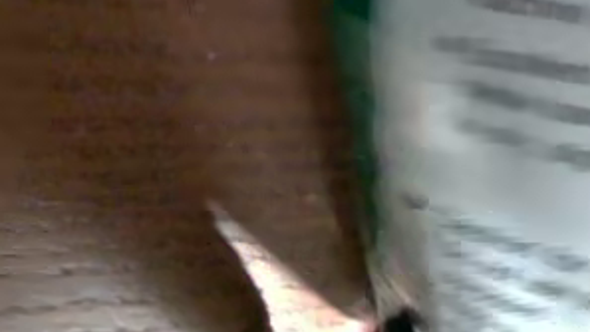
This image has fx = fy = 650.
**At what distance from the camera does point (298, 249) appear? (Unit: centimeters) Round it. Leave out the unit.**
9

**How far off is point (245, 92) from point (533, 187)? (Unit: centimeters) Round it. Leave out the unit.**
4

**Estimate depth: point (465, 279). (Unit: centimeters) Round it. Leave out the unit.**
9

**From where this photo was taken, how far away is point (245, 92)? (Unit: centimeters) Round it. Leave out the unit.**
8

